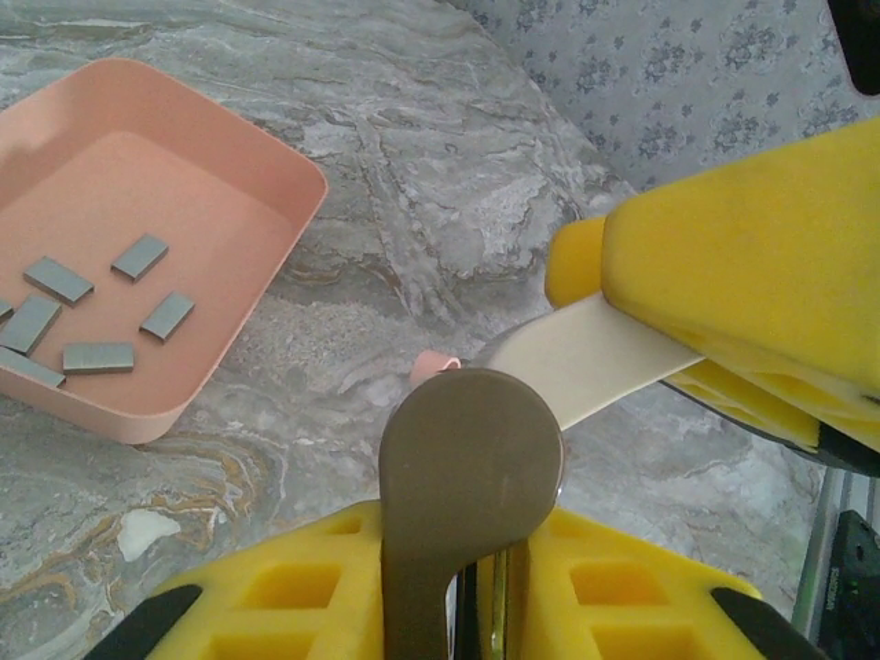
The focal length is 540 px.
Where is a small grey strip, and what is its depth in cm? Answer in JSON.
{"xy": [52, 278], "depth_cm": 24.1}
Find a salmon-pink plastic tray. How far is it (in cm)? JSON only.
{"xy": [117, 154], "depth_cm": 29.7}
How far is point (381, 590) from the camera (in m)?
0.071
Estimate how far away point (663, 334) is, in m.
0.079
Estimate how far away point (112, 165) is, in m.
0.292
